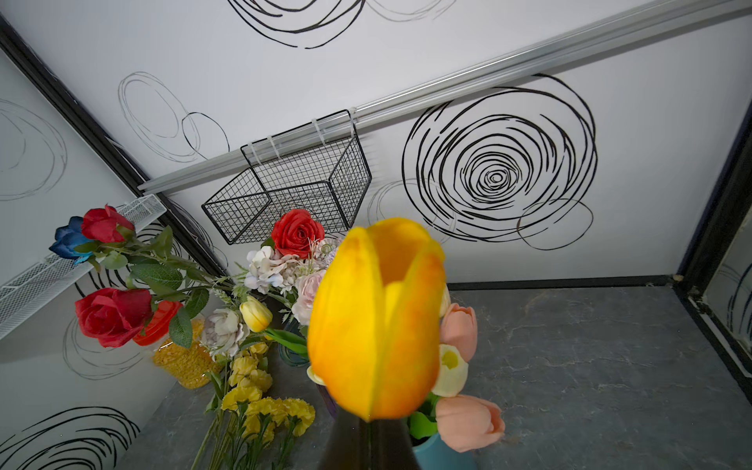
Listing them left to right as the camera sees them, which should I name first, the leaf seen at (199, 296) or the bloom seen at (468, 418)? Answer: the leaf
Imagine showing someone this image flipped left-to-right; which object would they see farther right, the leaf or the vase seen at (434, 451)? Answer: the leaf
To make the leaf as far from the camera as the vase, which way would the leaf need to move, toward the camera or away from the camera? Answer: toward the camera
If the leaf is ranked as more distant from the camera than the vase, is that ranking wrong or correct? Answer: correct
